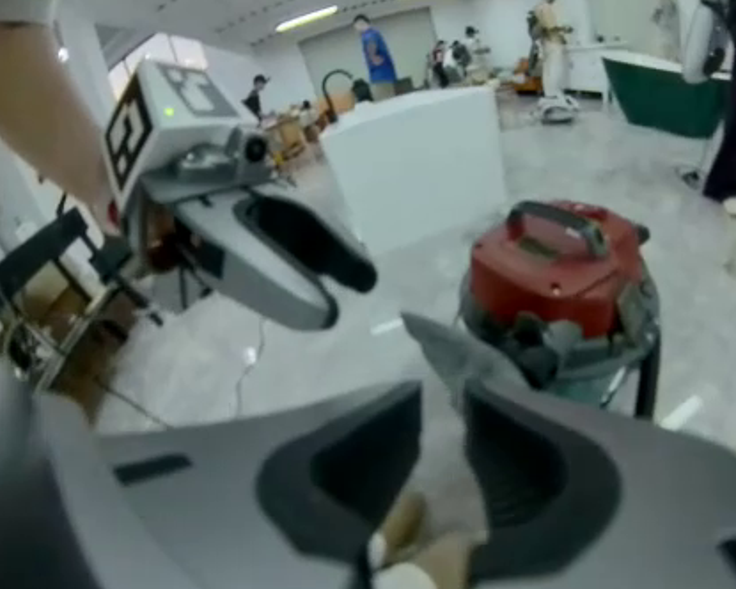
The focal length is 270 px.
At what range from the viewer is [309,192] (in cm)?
242.2

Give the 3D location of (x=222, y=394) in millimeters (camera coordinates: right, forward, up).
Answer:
(-518, 923, -355)

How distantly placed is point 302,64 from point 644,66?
626.8 centimetres

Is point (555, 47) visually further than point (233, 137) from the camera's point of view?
Yes

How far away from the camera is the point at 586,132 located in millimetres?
1445

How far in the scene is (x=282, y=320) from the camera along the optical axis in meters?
0.142

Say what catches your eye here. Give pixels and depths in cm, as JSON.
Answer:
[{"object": "vacuum", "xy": [563, 274], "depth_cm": 23.3}]

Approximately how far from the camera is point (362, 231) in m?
1.119

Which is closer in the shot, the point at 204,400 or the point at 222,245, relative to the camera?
the point at 222,245

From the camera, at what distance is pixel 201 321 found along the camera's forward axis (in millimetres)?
1352

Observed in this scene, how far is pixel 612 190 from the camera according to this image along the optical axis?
0.862m

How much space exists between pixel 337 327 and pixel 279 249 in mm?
832

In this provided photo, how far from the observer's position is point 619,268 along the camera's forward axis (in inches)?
8.63

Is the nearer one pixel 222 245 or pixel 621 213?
pixel 222 245

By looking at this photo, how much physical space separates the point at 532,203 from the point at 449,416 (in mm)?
516

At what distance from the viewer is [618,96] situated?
121.5cm

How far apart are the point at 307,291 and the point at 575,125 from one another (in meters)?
2.811

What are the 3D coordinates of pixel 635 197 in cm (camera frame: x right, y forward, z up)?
(119.1, 76.6, 41.1)
